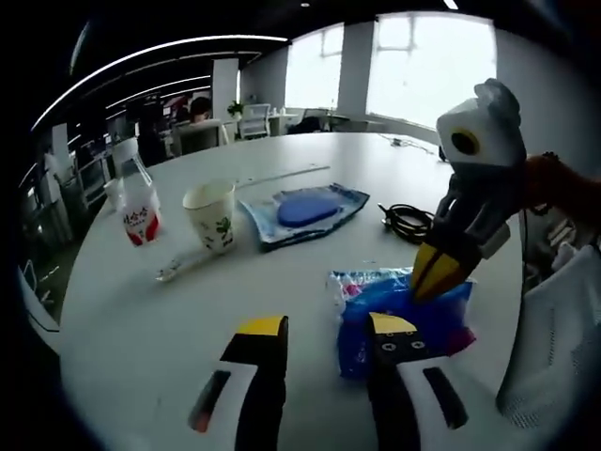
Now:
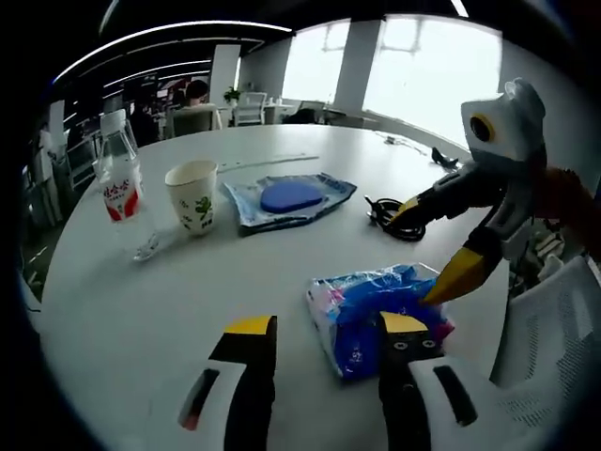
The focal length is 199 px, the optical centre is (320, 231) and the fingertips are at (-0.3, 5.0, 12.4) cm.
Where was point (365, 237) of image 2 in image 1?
[381, 244]
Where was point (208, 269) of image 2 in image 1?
[234, 286]
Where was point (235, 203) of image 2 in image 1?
[253, 220]
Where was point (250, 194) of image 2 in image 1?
[266, 209]
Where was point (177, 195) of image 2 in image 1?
[197, 218]
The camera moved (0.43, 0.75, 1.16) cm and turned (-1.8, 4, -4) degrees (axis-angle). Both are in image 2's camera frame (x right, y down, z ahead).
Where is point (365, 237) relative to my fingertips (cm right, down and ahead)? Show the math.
Match in image 1: (381, 244)
Lens distortion: small
With the camera's turn undone = (381, 244) rotated by (1.8, -4, 4) degrees = (365, 241)
Shift in y = 241 - 237 = 4 px, too small to triangulate
Estimated depth ≈ 27.8 cm
Right of the camera ≈ 6.5 cm
Down from the camera ≈ 0.8 cm
Offset = (right, down, depth) - fingertips = (6.5, 0.8, 27.8) - (-0.3, 5.0, 12.4) = (6.8, -4.2, 15.4) cm
Between the fingers? no
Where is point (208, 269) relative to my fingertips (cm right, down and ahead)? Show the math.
Match in image 1: (234, 286)
Lens distortion: too large to triangulate
Estimated depth ≈ 18.9 cm
Right of the camera ≈ -12.1 cm
Down from the camera ≈ 4.1 cm
Offset = (right, down, depth) - fingertips = (-12.1, 4.1, 18.9) - (-0.3, 5.0, 12.4) = (-11.8, -0.9, 6.5) cm
Between the fingers? no
